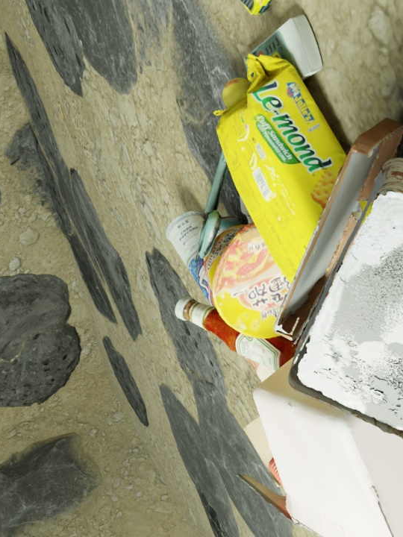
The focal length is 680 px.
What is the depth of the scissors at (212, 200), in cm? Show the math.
Edges: (224, 154), (204, 258)
Real size across the line of sight ≈ 13.5 cm
Size in the image = √((224 − 204)² + (258 − 154)²) = 106 px
Distance = focal length × real size / size in the image = 680 × 13.5 / 106 = 86.6 cm
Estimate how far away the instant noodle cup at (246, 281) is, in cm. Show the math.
Edges: (218, 235), (277, 335)
Real size across the line of sight ≈ 14.6 cm
Size in the image = √((277 − 218)² + (335 − 235)²) = 116 px
Distance = focal length × real size / size in the image = 680 × 14.6 / 116 = 85.6 cm
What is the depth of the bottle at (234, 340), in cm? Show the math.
Edges: (174, 309), (290, 359)
Real size across the line of sight ≈ 16.9 cm
Size in the image = √((290 − 174)² + (359 − 309)²) = 126 px
Distance = focal length × real size / size in the image = 680 × 16.9 / 126 = 91.2 cm
